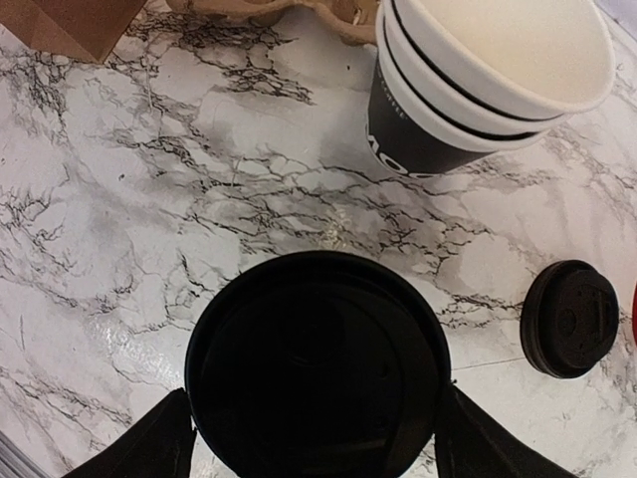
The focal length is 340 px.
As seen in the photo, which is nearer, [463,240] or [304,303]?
[304,303]

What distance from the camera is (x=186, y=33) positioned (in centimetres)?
22.8

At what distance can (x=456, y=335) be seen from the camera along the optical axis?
21.1 centimetres

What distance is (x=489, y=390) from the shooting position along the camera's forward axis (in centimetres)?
20.8

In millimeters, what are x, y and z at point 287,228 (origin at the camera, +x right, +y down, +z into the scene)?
(-15, -5, 216)

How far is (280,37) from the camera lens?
228mm

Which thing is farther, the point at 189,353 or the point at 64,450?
the point at 64,450

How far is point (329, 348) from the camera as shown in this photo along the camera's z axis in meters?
0.091

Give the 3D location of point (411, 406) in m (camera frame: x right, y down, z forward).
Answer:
(0.029, 0.049, 0.088)

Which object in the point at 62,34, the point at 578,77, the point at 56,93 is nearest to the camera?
the point at 578,77

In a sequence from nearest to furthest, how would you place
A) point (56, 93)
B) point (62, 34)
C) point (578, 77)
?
1. point (578, 77)
2. point (62, 34)
3. point (56, 93)

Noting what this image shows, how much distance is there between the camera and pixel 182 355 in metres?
0.208

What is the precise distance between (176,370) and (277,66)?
22.2cm

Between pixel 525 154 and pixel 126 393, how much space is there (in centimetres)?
34.4

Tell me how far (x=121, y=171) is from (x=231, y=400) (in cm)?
19.4

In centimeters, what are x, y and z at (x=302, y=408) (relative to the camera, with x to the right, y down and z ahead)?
(-0.2, 4.9, 8.9)

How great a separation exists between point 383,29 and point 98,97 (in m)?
0.228

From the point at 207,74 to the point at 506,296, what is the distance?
0.267 metres

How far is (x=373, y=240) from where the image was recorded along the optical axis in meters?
0.216

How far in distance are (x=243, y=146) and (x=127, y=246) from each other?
0.104 meters

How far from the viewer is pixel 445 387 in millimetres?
90

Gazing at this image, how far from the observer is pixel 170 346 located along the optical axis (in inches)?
8.20

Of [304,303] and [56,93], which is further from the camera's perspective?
[56,93]
